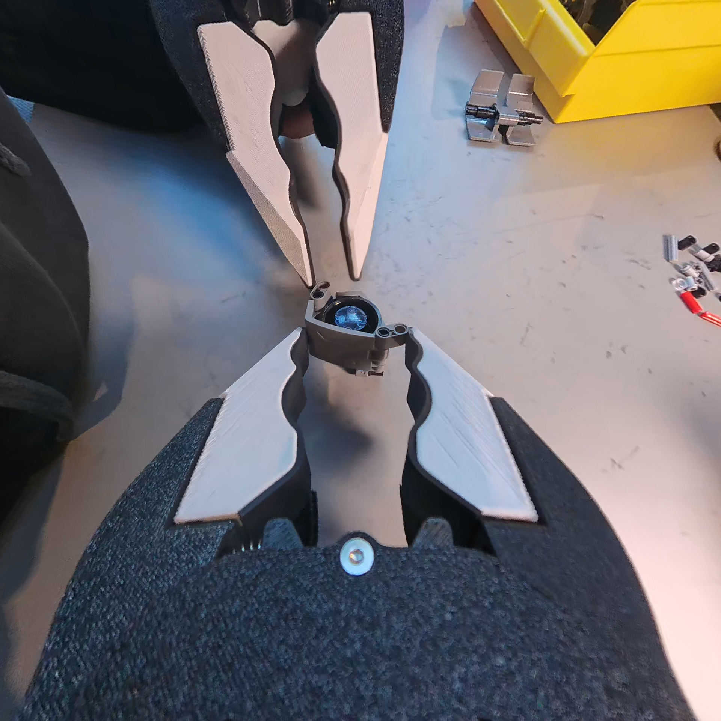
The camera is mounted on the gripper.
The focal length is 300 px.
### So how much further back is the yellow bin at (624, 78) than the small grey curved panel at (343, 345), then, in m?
The gap is 0.094 m.

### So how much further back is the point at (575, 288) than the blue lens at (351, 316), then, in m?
The gap is 0.055 m.

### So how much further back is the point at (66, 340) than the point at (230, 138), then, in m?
The gap is 0.025 m.

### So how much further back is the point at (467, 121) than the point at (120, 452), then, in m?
The gap is 0.099 m.

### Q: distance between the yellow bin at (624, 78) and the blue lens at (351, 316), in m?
roughly 0.297 m

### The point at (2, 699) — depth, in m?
0.119 m or so.

